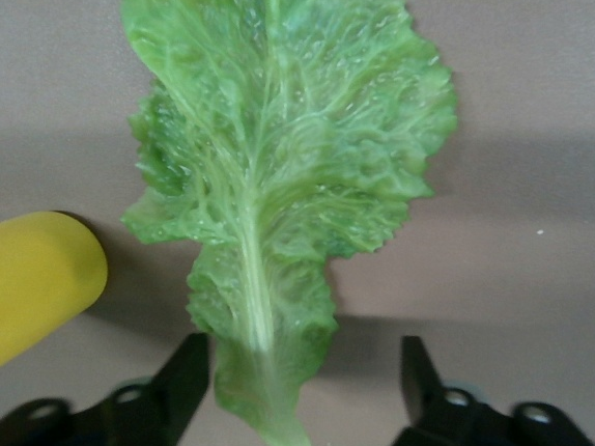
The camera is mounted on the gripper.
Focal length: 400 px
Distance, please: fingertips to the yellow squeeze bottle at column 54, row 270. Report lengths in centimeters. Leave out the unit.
10.1

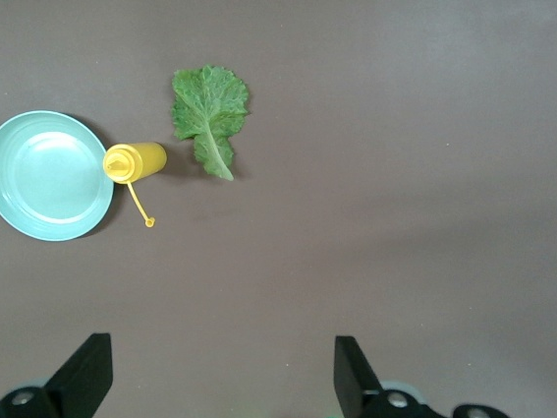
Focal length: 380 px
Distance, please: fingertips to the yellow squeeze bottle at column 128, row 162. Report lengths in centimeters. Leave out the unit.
32.5

